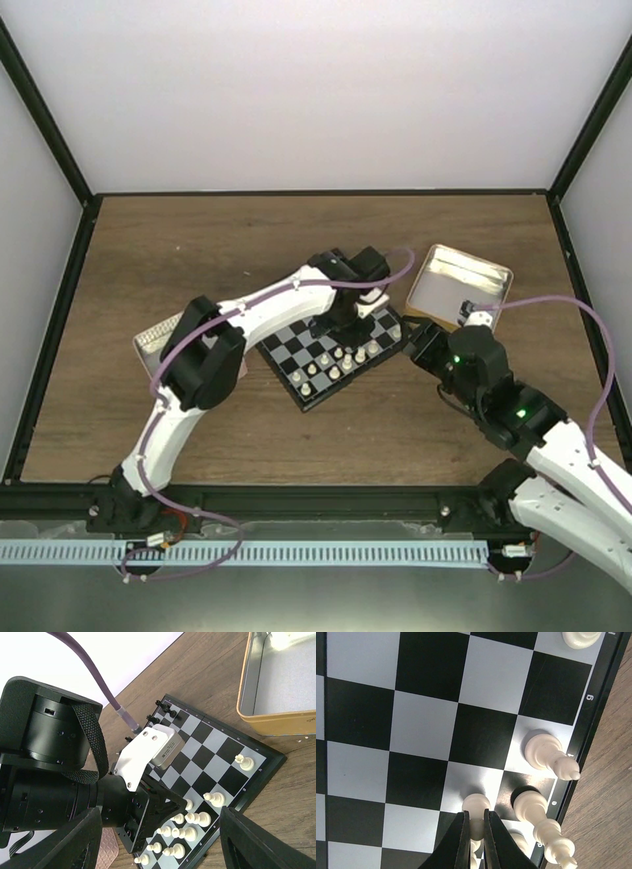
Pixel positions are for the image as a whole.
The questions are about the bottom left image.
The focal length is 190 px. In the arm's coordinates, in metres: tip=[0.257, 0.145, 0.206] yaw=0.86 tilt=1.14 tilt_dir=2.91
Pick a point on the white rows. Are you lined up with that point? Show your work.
White rows: at (197, 818)
Spot straight below the gripper: (281, 840)
Gap right in the image: about -0.077 m
Gap up in the image: about 0.027 m
Image right, in the arm's axes = (cos(yaw), sin(yaw)) = (cos(0.86), sin(0.86)) = (0.652, 0.758)
Image up, in the arm's axes = (-sin(yaw), cos(yaw)) = (-0.758, 0.652)
Move = gap right * image right + gap up * image up = -0.077 * (0.652, 0.758) + 0.027 * (-0.758, 0.652) = (-0.071, -0.041) m
Goal = tip + move = (0.257, 0.145) + (-0.071, -0.041) = (0.186, 0.104) m
Length of the move = sqrt((-0.071)^2 + (-0.041)^2) = 0.082 m
Lined up (within 0.02 m)? 0.082 >= 0.02, so no
